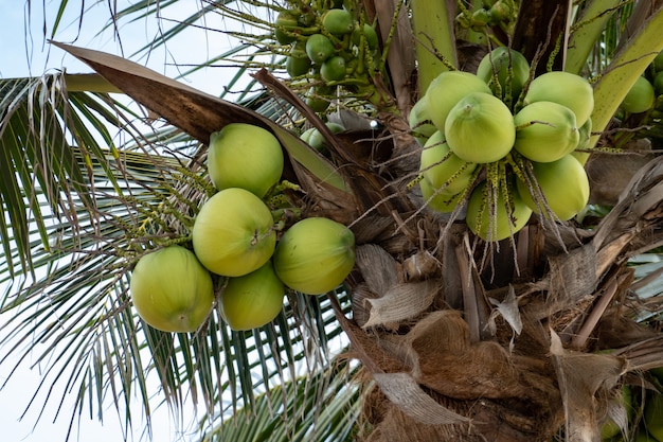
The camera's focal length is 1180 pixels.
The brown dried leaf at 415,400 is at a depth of 2.824 m.
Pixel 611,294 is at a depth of 3.064 m.
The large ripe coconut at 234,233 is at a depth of 2.730 m.
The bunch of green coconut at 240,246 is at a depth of 2.732 m.
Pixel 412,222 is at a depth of 2.996 m.
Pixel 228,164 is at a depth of 2.864 m.
